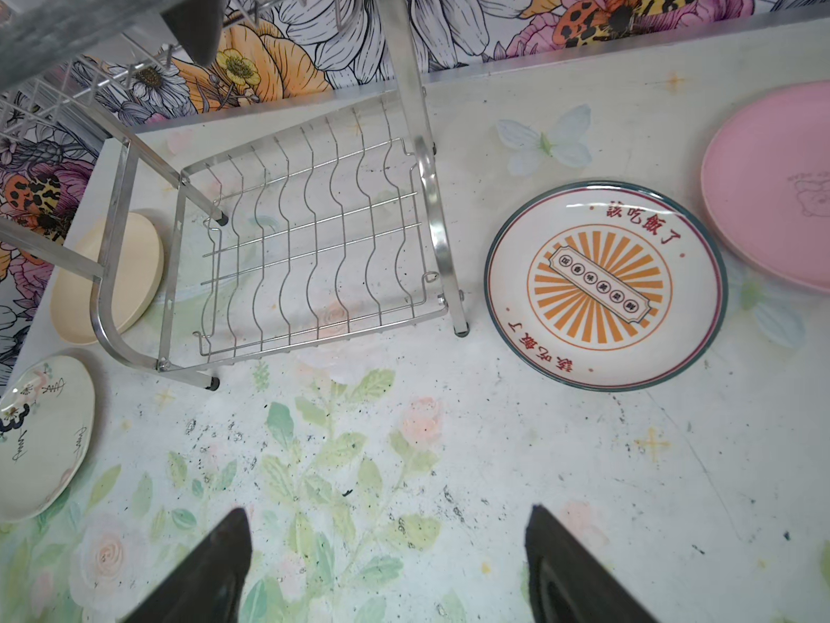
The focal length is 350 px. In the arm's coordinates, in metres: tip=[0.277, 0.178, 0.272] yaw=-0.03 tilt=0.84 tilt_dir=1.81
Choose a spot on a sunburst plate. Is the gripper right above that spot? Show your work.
Sunburst plate: pixel (603, 285)
Where the gripper would land: (463, 475)
Gap right in the image ≈ 0.147 m
Gap up in the image ≈ 0.160 m
Image right, in the arm's axes = (cos(yaw), sin(yaw)) = (cos(-0.03), sin(-0.03)) = (1.000, -0.030)
Image up, in the arm's axes = (-sin(yaw), cos(yaw)) = (0.030, 1.000)
Move = gap right · image right + gap up · image up = 0.147 · (1.000, -0.030) + 0.160 · (0.030, 1.000) = (0.152, 0.156) m
New position = tip + move = (0.277, 0.178) + (0.152, 0.156) = (0.429, 0.334) m
Length of the move = √(0.152² + 0.156²) = 0.218 m
Lined up (within 0.02 m)? 0.218 ≥ 0.02, so no
